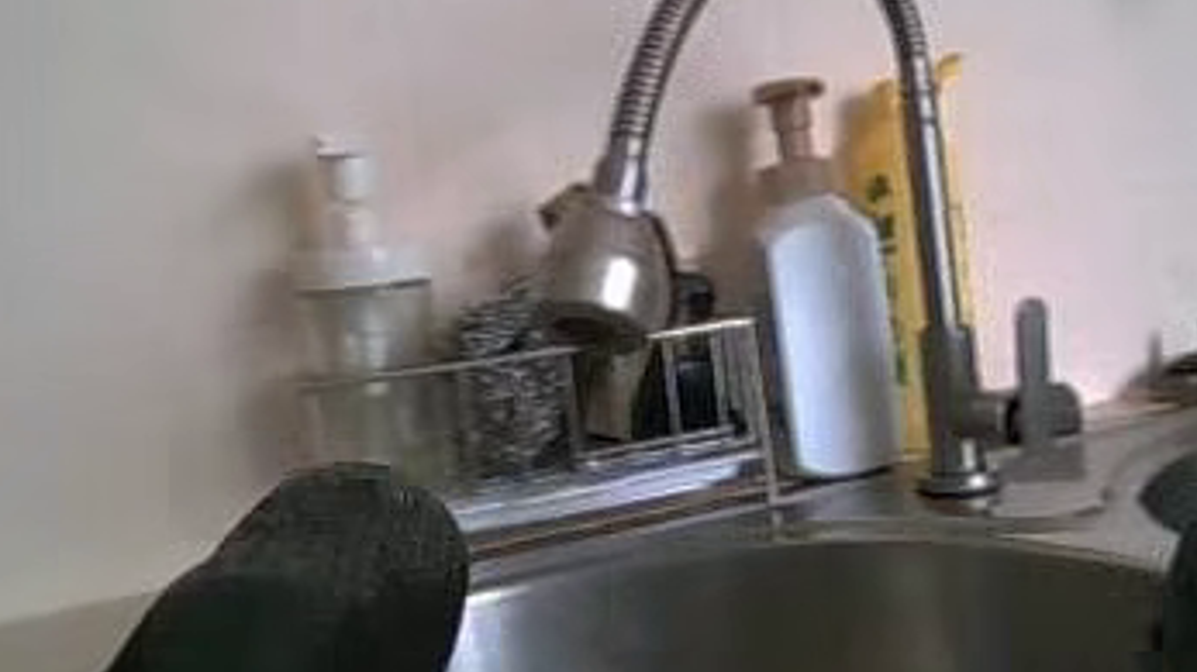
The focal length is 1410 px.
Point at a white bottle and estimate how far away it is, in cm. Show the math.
Location: (826, 298)
Opposite edges: (794, 80), (853, 475)
Span in the image = sqrt((853 - 794)**2 + (475 - 80)**2) = 399 px
Real span ~ 18.6 cm
Distance = focal length * real span / span in the image = 1410 * 18.6 / 399 = 65.7 cm
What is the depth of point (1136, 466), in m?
0.636
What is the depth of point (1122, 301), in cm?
78.1
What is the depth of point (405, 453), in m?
0.601
